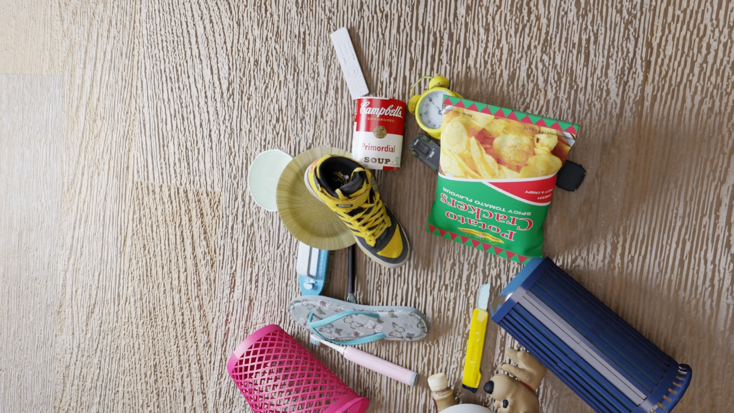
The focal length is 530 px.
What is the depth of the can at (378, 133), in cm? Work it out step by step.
Edge pixels: (378, 97), (378, 169)
Actual span across the line of sight ≈ 12.3 cm
Apparent span = 169 - 97 = 72 px
Depth = focal length * actual span / apparent span = 530 * 12.3 / 72 = 90.5 cm
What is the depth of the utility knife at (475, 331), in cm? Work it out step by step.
Edge pixels: (485, 283), (470, 390)
Actual span across the line of sight ≈ 18.1 cm
Apparent span = sqrt((485 - 470)^2 + (390 - 283)^2) = 108 px
Depth = focal length * actual span / apparent span = 530 * 18.1 / 108 = 88.8 cm
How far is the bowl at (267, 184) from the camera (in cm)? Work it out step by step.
Edge pixels: (277, 149), (260, 206)
Actual span across the line of sight ≈ 11.4 cm
Apparent span = sqrt((277 - 260)^2 + (206 - 149)^2) = 59 px
Depth = focal length * actual span / apparent span = 530 * 11.4 / 59 = 102.4 cm
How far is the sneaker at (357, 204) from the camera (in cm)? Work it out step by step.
Edge pixels: (316, 160), (406, 261)
Actual span across the line of sight ≈ 22.6 cm
Apparent span = sqrt((406 - 316)^2 + (261 - 160)^2) = 135 px
Depth = focal length * actual span / apparent span = 530 * 22.6 / 135 = 88.7 cm
